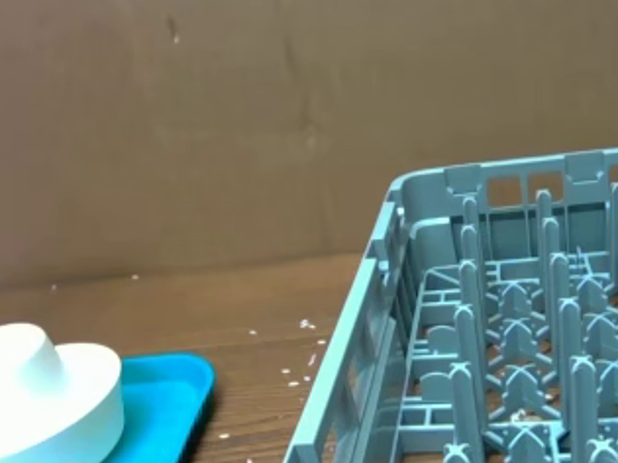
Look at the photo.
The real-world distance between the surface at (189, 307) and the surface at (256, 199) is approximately 12.4 cm.
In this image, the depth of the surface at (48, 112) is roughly 65.9 cm.
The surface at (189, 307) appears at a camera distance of 61.1 cm.
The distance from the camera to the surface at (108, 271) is 72.4 cm.
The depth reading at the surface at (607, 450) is 20.6 cm.
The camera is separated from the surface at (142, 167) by 66.1 cm.
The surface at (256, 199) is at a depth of 64.9 cm.
